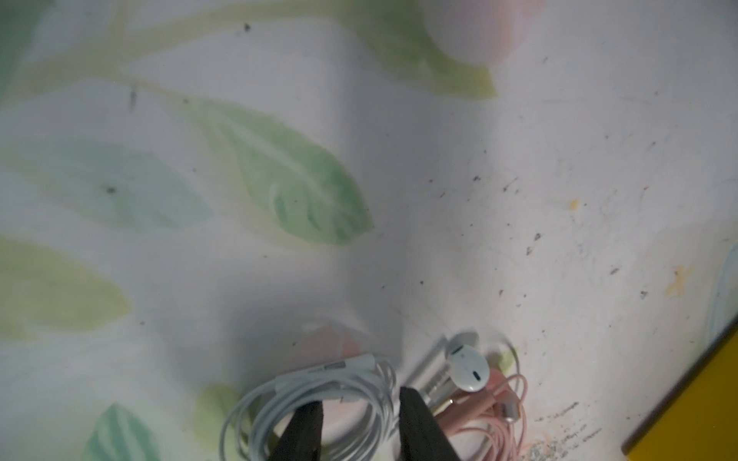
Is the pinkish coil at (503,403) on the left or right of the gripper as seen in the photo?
right
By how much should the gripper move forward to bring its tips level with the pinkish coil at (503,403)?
0.3 in
